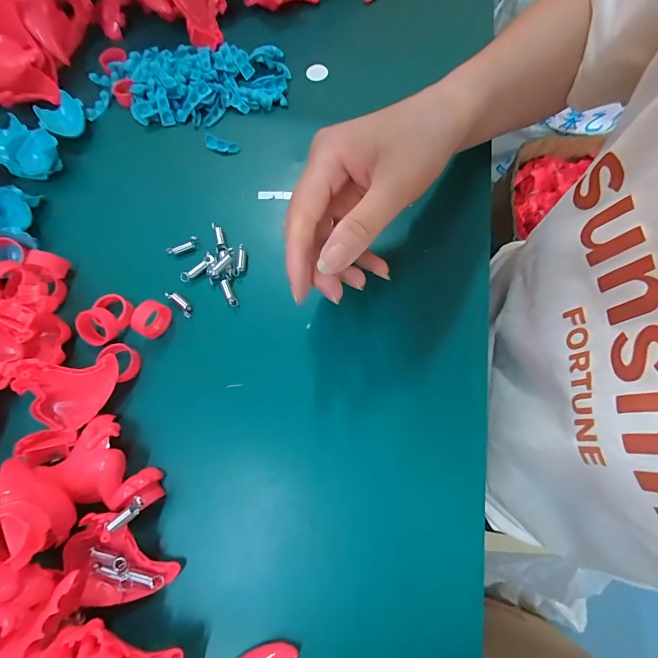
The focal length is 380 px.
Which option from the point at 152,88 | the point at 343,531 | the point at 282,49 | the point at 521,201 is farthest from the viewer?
the point at 521,201

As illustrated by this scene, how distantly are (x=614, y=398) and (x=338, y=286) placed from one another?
149 mm

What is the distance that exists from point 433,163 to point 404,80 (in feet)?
1.130

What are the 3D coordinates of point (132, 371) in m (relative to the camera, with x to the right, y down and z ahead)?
(-0.139, 0.030, 0.266)

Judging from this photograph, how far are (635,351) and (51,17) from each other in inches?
21.57

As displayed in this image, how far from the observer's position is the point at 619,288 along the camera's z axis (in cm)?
19.0

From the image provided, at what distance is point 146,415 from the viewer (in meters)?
0.265

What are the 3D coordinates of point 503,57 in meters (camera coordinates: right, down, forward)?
(0.110, -0.172, 0.237)

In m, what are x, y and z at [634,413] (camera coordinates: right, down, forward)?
(0.141, 0.039, 0.174)

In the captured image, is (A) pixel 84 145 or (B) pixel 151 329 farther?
(A) pixel 84 145

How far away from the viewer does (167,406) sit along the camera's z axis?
270 mm

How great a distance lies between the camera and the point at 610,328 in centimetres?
19.5

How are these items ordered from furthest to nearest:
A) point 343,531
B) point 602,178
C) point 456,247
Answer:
point 456,247 > point 343,531 > point 602,178

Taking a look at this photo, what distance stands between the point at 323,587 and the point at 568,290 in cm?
23.8

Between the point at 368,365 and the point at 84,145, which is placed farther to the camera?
the point at 84,145

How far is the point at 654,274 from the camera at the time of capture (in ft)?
0.572

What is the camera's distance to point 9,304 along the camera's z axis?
255mm

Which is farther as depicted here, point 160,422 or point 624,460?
point 160,422

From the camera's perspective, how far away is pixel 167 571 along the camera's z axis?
0.218 metres

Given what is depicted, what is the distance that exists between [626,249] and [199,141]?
32.7 cm

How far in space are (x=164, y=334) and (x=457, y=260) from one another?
22.5 centimetres

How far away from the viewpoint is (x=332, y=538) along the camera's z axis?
25.4 cm

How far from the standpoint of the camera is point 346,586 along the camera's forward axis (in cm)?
23.9
